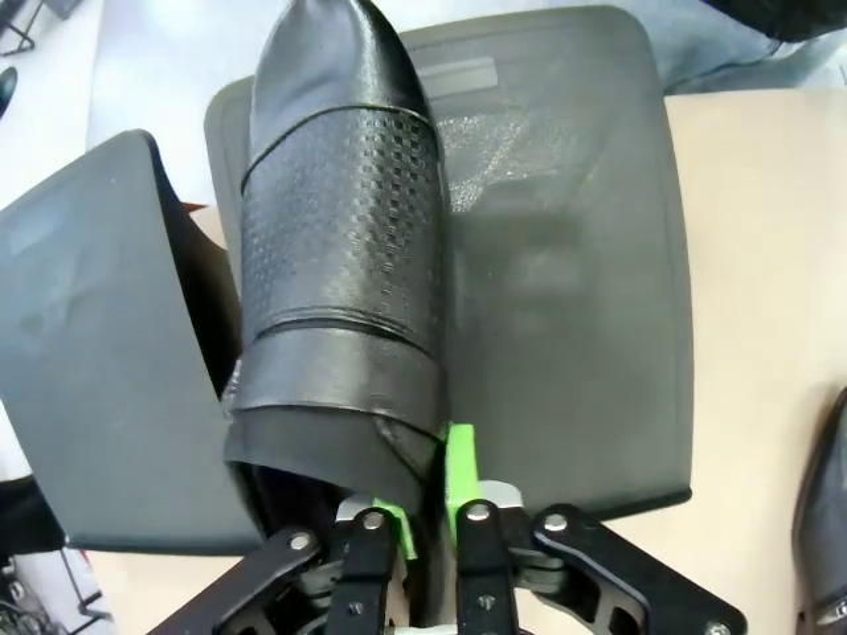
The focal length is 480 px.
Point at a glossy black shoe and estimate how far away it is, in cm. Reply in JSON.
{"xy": [346, 253], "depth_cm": 12.9}
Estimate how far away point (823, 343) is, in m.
0.266
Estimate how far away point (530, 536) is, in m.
0.098
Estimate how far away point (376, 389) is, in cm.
11.7
